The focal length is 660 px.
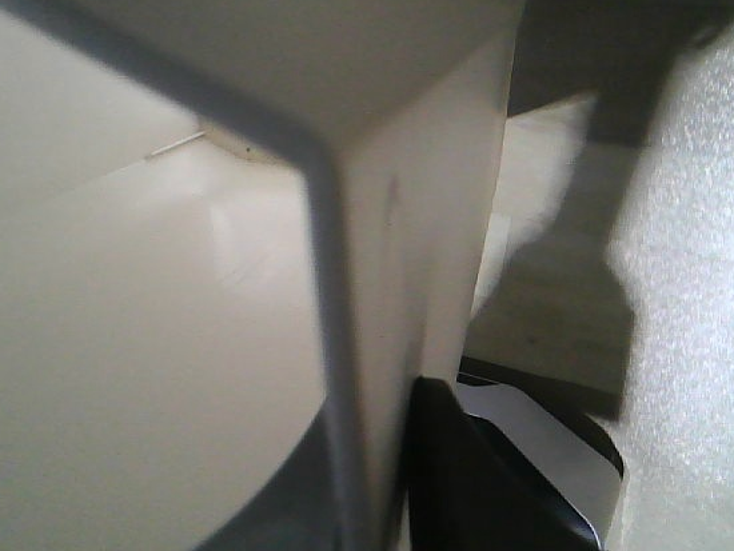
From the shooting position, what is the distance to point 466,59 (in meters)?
0.169

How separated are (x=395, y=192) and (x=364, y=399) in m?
0.032

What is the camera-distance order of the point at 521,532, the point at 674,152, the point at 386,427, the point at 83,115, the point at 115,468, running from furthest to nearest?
the point at 674,152
the point at 83,115
the point at 115,468
the point at 386,427
the point at 521,532

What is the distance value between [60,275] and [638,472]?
0.671m

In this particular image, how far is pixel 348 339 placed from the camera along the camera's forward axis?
10.0cm

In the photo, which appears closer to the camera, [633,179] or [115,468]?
[115,468]

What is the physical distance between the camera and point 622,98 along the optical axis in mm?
646

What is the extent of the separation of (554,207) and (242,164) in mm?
327

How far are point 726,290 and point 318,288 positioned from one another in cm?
66.7

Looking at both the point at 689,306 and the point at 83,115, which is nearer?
the point at 83,115

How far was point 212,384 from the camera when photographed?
304mm

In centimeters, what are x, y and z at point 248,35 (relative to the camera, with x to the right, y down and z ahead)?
(-1.7, -3.5, 9.7)

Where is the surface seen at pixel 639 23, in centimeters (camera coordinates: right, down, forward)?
(25.5, -23.6, 61.6)

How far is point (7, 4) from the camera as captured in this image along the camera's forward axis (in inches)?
3.44

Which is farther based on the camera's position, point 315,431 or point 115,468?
point 115,468

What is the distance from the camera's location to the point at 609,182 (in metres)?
0.671

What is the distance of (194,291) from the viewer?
38.5 centimetres

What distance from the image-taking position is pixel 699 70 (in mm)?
603

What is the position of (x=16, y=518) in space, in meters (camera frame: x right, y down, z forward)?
(-0.110, 0.077, 0.216)

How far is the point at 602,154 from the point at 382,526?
0.642 metres

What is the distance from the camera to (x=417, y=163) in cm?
11.4

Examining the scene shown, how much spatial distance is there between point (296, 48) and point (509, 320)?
2.322ft

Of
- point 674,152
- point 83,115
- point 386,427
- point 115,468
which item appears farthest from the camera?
point 674,152
